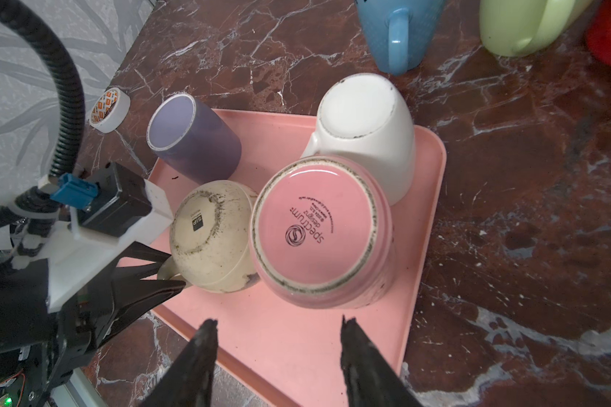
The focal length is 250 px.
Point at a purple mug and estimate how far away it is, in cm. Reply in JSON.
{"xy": [191, 139], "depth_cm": 27.0}
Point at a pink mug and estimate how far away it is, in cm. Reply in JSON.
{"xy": [320, 231], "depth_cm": 13.9}
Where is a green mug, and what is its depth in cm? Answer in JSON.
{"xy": [533, 2], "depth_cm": 19.0}
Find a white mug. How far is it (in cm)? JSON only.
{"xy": [363, 130], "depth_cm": 16.2}
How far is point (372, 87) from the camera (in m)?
0.169
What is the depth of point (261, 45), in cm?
40.9
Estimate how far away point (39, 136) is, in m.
0.583
